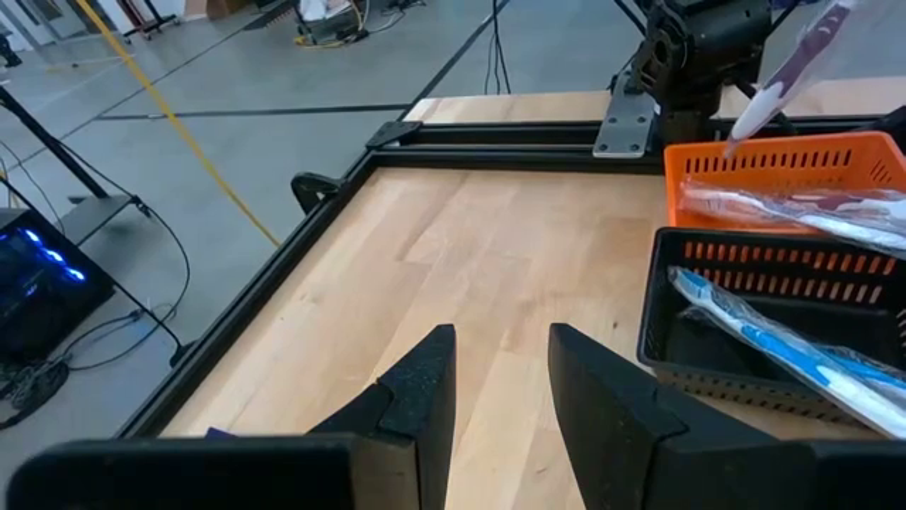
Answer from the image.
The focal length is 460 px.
(1) Sideways adjustment for the black basket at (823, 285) (cm)?
Solution: The arm's lateral step to align the jaws with the black basket is 22.8 cm to the right.
(2) Estimate how much forward motion is left before the fingertips draw level with the black basket. (in cm)
Solution: Moving straight along its axis, the tool tip reaches the level of the black basket after 17.6 cm.
